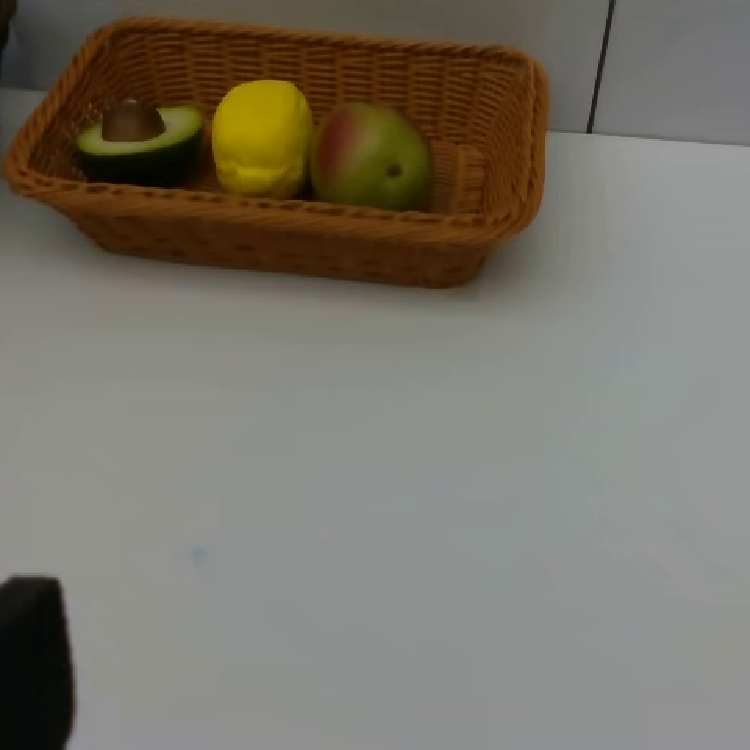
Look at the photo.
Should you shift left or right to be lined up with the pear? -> left
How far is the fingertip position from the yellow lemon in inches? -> 17.5 inches
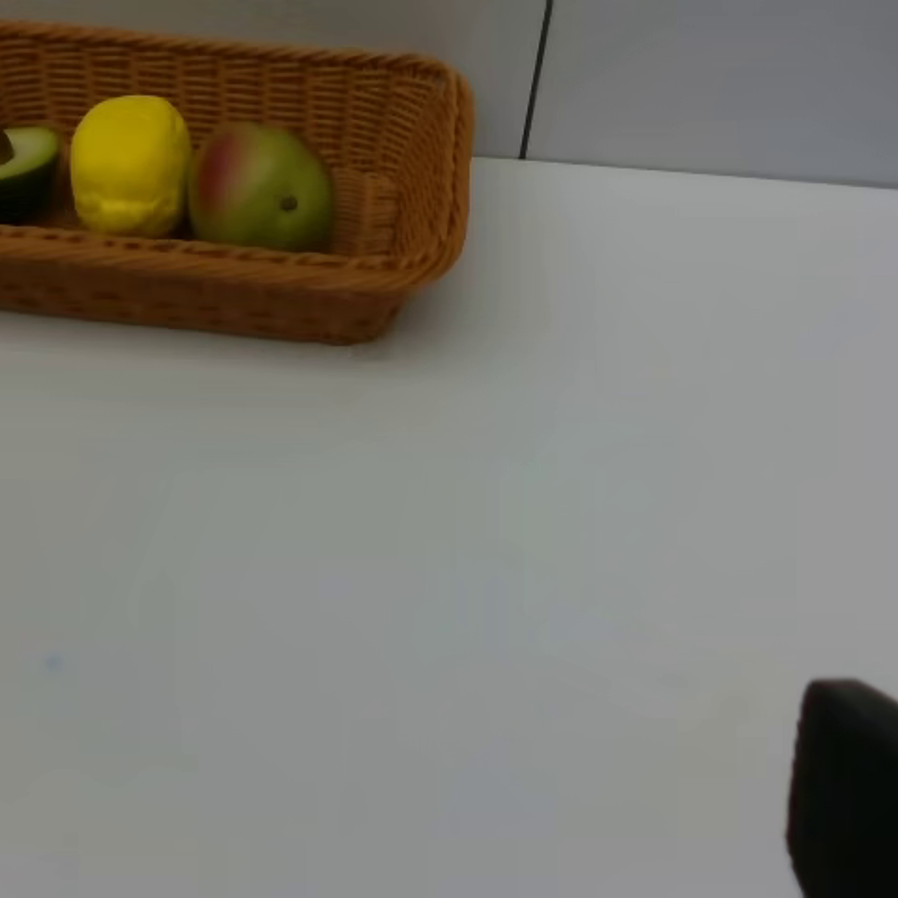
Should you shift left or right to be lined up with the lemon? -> left
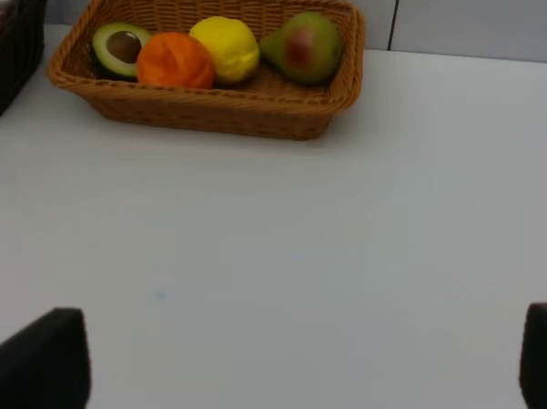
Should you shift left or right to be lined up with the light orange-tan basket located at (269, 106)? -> left
